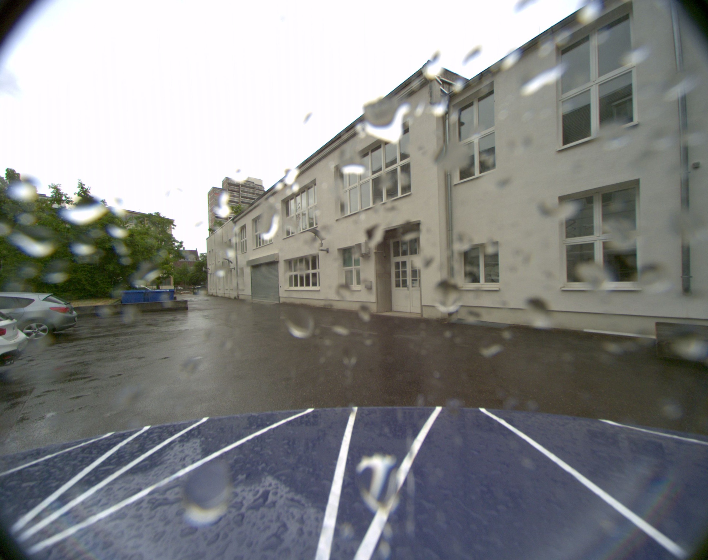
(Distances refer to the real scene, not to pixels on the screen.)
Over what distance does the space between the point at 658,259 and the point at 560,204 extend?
2.20 meters

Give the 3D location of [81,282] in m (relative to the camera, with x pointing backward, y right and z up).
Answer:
(-17.85, -19.66, 0.03)

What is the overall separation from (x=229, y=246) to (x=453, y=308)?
27700mm

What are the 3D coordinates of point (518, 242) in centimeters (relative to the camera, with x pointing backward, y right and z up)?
(-706, 464, 114)

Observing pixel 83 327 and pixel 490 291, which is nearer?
pixel 490 291

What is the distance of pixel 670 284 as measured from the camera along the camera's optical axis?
5.03 m

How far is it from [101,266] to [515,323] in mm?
27223

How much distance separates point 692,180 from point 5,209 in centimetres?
4680

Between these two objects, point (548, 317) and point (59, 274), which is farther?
point (59, 274)

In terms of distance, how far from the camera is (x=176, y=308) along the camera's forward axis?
14062 millimetres

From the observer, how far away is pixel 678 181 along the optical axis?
492 cm

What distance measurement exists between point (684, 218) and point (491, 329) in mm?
4433

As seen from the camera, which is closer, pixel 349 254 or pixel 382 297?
pixel 382 297

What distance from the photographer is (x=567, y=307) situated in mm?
6301

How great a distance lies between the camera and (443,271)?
8497mm

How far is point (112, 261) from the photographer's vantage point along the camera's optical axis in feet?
61.4

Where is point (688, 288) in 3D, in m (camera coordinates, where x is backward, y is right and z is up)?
(-4.82, 6.46, -0.11)

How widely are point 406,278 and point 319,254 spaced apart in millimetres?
5788

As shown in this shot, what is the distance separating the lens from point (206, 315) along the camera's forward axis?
13.5m

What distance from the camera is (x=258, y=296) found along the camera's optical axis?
22314 mm

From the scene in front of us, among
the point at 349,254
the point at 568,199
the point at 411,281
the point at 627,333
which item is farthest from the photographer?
the point at 349,254

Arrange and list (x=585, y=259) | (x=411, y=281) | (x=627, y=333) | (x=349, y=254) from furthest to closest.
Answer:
(x=349, y=254) > (x=411, y=281) > (x=585, y=259) > (x=627, y=333)

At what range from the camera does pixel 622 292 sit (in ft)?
19.0
